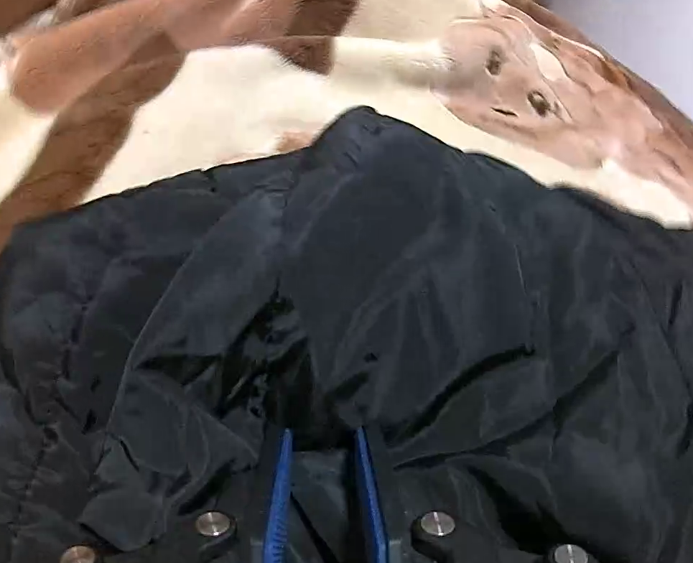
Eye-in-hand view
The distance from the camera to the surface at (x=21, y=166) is 0.20 meters.
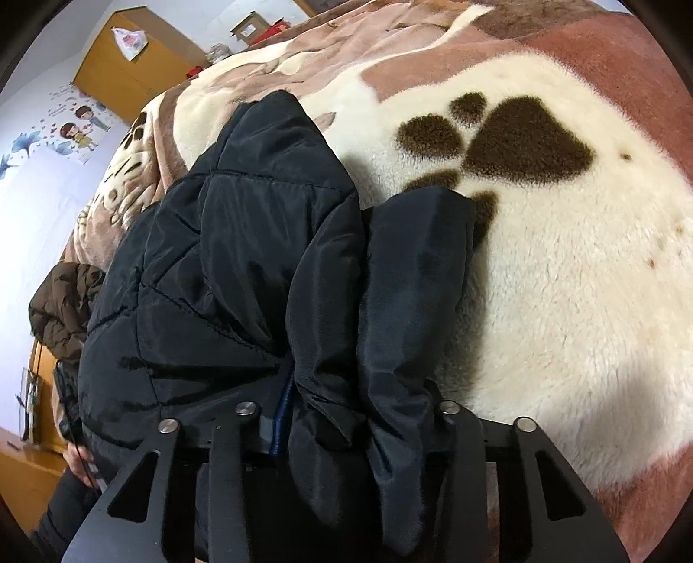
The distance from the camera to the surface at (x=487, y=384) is 0.09 meters.
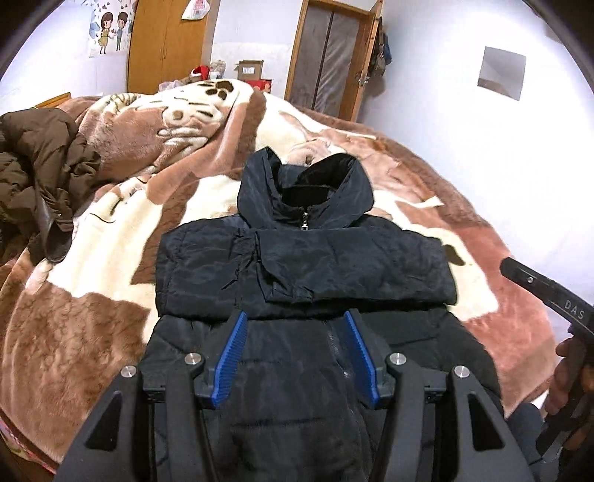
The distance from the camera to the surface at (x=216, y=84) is 0.56 meters.
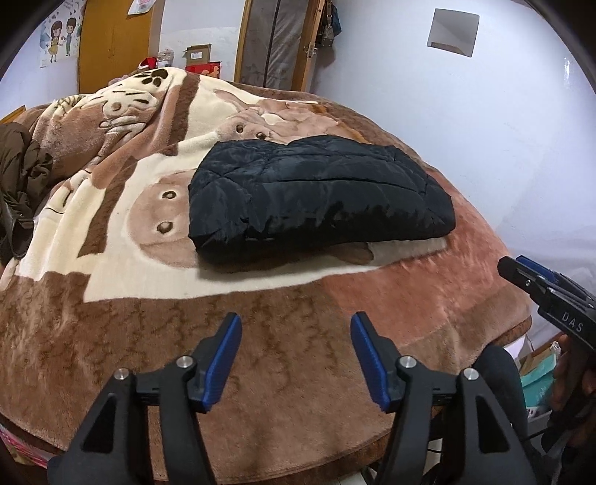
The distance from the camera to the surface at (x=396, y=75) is 1.18 meters.
